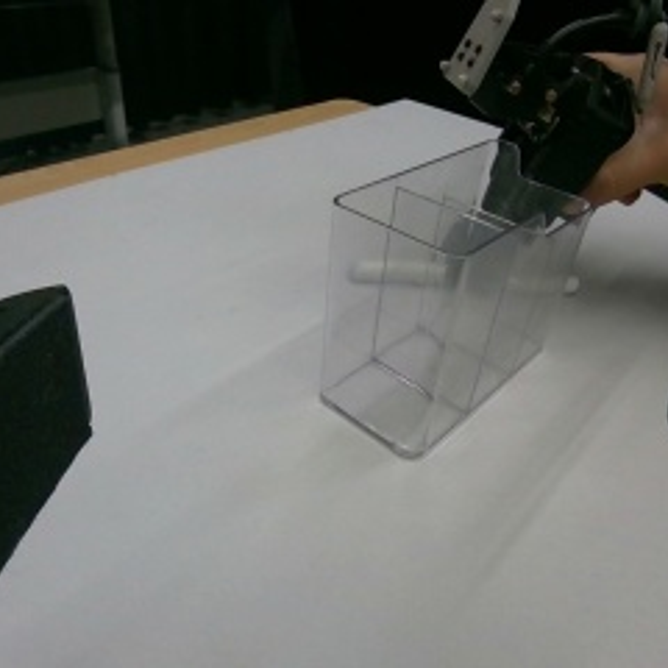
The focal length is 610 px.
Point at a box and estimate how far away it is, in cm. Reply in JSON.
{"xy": [455, 235], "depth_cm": 27.0}
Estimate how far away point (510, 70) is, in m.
0.31
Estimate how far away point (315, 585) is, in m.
0.21
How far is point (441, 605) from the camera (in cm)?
21.0
